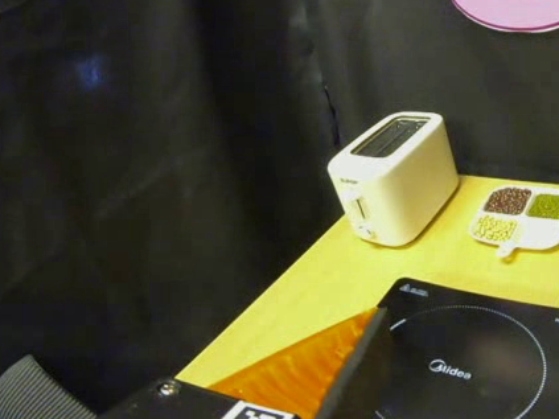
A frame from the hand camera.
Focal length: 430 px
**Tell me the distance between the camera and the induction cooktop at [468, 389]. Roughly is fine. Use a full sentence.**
By my estimate, the induction cooktop at [468, 389] is 35 cm from the camera.

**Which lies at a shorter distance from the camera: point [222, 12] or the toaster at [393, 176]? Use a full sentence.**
Between point [222, 12] and the toaster at [393, 176], the one more in the foreground is the toaster at [393, 176].

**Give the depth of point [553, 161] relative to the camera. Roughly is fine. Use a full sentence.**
The distance from the camera to point [553, 161] is 55 cm.

